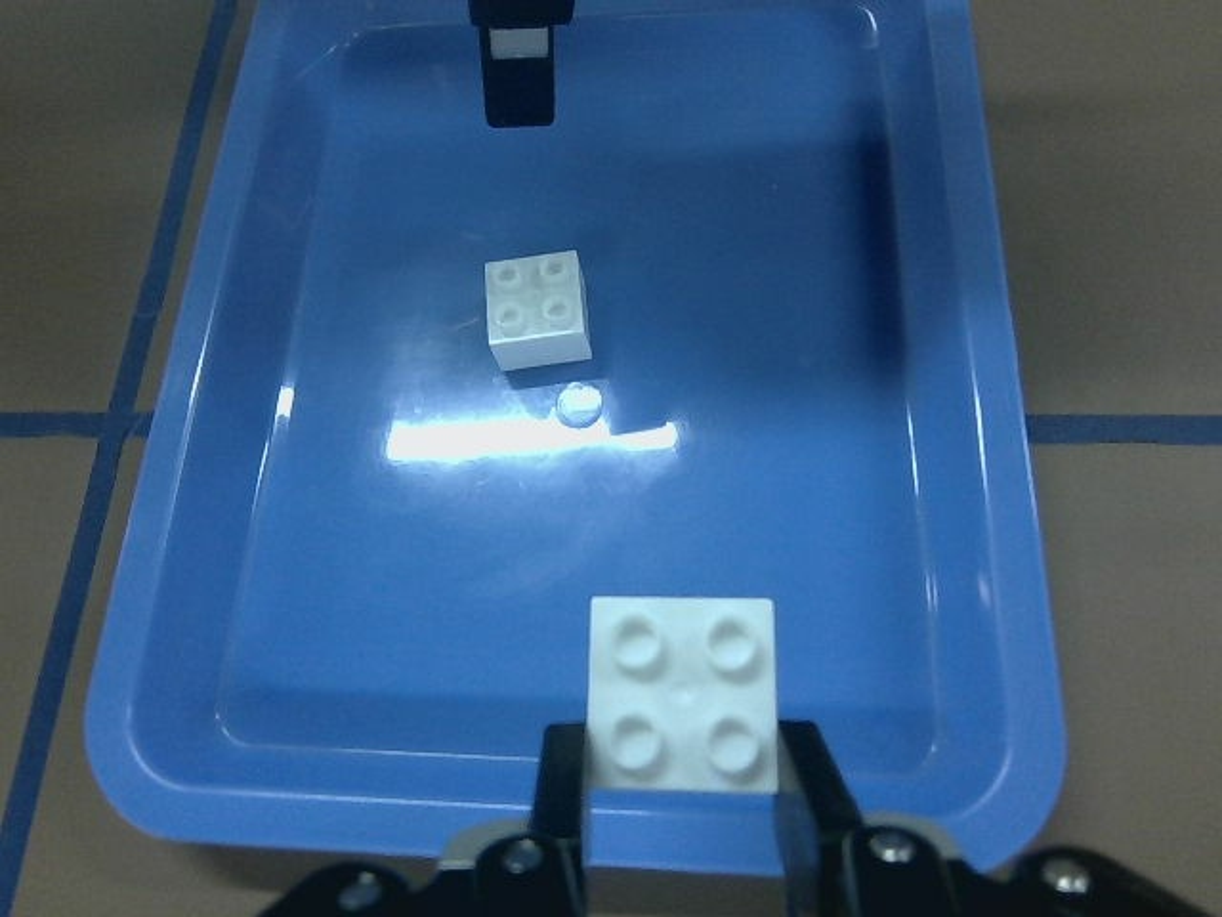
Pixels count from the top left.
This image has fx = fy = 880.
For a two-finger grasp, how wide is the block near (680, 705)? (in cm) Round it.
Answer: 3 cm
